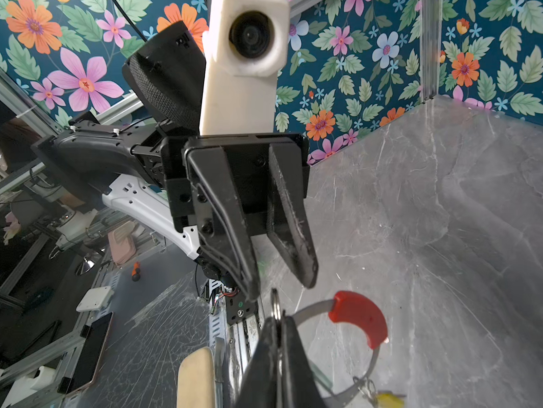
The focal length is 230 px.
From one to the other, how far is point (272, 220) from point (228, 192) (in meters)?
0.038

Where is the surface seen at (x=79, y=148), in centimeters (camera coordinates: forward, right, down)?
(31.4, -25.6, -7.1)

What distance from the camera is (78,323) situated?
728mm

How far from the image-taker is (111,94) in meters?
0.581

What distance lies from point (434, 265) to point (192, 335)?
20.11 inches

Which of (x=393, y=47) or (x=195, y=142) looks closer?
(x=195, y=142)

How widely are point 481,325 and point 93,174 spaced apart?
0.605 metres

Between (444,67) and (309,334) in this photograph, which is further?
(444,67)

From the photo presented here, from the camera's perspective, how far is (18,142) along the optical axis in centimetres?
66.4

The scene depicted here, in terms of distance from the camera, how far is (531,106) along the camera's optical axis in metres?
0.506

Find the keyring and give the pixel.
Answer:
(358,317)

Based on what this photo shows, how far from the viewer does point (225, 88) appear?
0.454 ft

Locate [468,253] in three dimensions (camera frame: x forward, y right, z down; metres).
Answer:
(0.394, 0.347, 0.081)

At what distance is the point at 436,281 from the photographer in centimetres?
38.8

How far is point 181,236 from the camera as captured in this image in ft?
1.491

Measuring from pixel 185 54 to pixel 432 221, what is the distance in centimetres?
50.5

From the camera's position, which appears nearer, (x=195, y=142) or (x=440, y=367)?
(x=195, y=142)

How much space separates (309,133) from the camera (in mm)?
769
